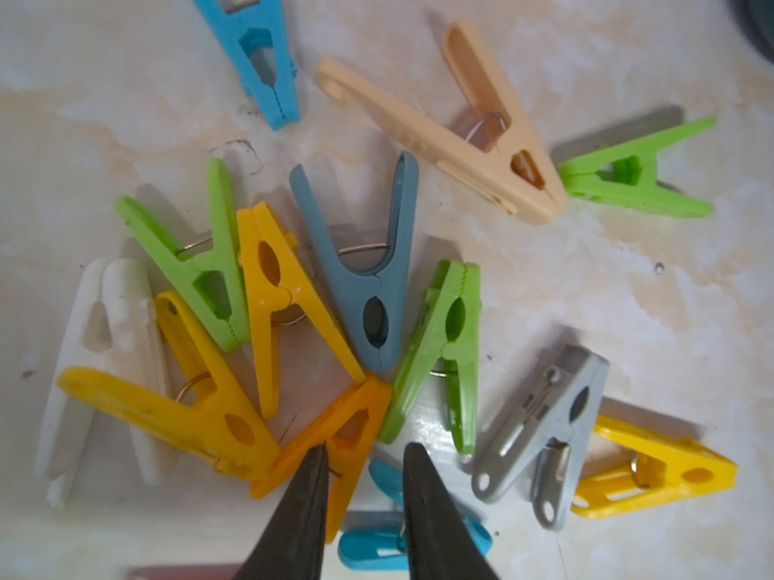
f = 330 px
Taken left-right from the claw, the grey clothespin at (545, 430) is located 5.6 cm to the right.
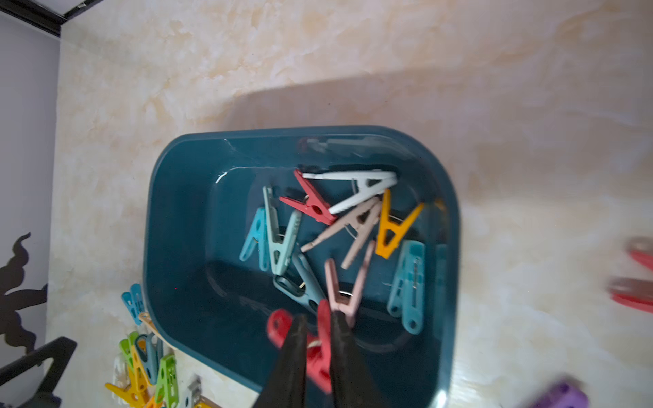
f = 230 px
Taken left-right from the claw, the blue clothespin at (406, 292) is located 6.0 cm to the right.
